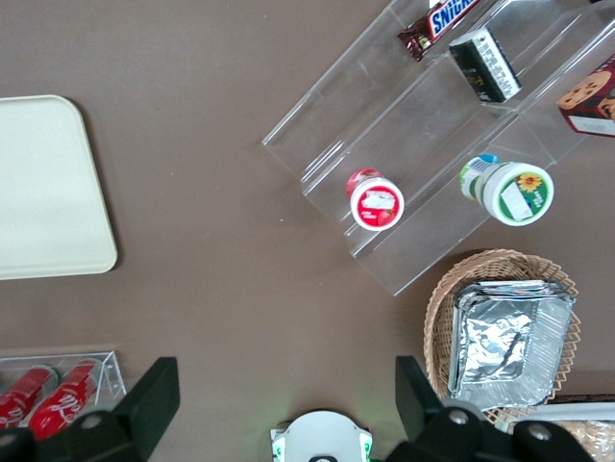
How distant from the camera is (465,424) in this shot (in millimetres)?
91

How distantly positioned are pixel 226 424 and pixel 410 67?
27.21 inches

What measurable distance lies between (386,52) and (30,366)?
0.78 m

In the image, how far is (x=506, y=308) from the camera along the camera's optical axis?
54.6 cm

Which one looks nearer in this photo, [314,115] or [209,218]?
[314,115]

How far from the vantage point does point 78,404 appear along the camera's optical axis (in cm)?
55.1

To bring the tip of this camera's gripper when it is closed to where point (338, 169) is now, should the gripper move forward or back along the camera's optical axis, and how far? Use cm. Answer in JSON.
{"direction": "forward", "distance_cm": 30.7}

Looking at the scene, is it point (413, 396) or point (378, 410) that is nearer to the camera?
point (413, 396)

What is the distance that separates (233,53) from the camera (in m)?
0.49

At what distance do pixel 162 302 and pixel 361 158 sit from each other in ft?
1.30

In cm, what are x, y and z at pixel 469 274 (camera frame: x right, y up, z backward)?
(23.4, -6.4, -54.9)

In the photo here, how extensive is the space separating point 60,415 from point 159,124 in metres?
0.43

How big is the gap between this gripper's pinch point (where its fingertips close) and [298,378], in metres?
0.56

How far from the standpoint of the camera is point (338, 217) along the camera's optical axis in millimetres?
544

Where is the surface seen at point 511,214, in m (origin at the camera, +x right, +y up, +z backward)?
(0.176, 0.015, -0.324)

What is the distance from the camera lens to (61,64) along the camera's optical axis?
0.49 m

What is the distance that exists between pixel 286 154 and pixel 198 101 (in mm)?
141

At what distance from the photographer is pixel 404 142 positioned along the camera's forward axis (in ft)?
1.74

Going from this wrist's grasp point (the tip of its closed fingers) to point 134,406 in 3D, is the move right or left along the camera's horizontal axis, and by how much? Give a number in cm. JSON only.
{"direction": "left", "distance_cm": 4.1}

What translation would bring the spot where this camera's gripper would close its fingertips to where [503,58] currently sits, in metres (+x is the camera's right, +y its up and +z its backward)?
(0.201, 0.226, -0.212)

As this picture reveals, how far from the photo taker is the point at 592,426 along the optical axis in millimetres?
652

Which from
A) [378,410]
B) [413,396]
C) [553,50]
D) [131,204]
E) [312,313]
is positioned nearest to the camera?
[413,396]

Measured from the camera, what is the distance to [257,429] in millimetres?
707

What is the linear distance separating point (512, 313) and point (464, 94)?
32.8 centimetres

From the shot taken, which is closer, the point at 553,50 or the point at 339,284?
the point at 553,50

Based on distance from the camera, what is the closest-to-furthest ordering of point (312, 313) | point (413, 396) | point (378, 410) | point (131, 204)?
point (413, 396), point (131, 204), point (312, 313), point (378, 410)

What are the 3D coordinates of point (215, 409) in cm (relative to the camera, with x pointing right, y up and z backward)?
(-18.0, -33.3, -68.9)
